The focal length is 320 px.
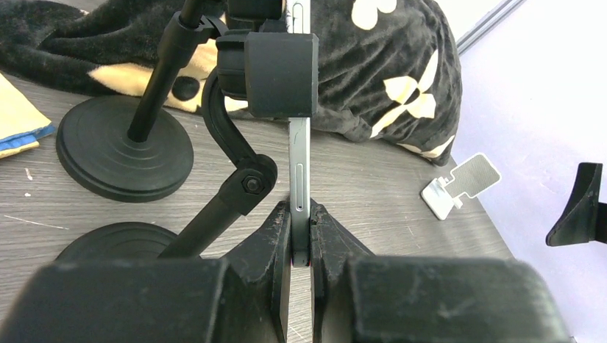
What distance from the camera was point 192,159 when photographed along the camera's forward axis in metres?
0.32

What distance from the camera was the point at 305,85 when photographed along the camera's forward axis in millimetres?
98

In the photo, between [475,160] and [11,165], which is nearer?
[11,165]

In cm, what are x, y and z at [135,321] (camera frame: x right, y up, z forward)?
(-1.6, -1.5, 3.1)

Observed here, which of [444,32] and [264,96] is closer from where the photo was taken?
[264,96]

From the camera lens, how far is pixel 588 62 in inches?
27.05

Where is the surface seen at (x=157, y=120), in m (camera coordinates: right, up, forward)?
(-0.145, 0.050, 0.315)

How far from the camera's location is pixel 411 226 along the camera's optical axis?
52.6 cm

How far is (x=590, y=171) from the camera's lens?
394mm

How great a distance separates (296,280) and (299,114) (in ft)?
0.86

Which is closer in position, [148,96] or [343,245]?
[343,245]

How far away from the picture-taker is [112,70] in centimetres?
29.1

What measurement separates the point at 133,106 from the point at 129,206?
105 mm

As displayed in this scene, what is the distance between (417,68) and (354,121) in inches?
4.90

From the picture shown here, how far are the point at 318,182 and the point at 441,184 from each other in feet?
1.00

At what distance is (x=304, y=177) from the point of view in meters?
0.12

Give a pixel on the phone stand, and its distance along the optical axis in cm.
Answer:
(272, 72), 9.6 cm

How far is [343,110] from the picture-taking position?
47.4cm
